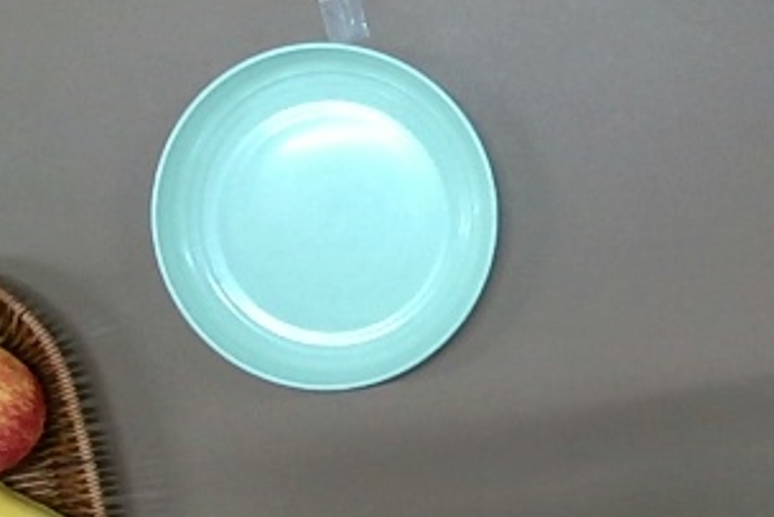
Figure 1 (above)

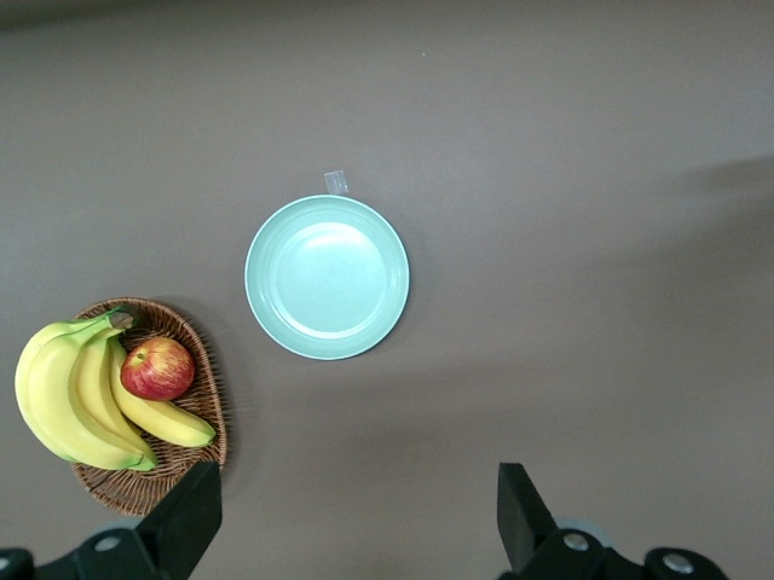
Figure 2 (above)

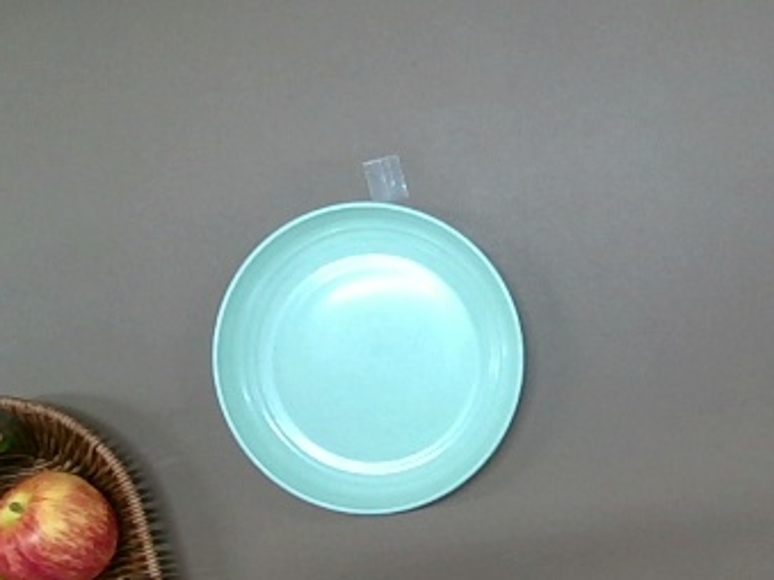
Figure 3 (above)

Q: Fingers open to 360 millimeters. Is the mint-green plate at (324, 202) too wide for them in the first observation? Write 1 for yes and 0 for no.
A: 0
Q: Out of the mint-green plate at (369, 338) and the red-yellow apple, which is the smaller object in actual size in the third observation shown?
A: red-yellow apple
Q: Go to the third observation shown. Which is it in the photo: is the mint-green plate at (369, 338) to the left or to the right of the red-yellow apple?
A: right
